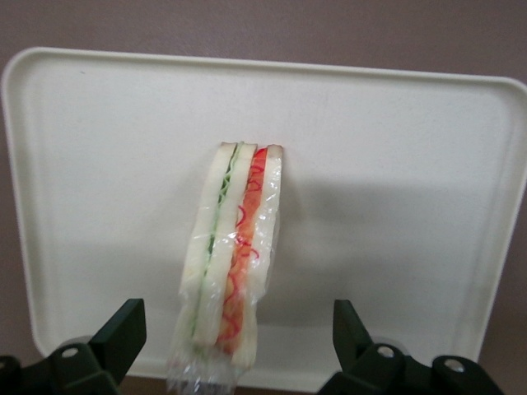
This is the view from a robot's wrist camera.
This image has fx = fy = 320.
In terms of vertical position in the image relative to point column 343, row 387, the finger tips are further up.
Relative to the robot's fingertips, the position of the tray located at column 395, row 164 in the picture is higher.
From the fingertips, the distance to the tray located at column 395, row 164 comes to 6 inches.
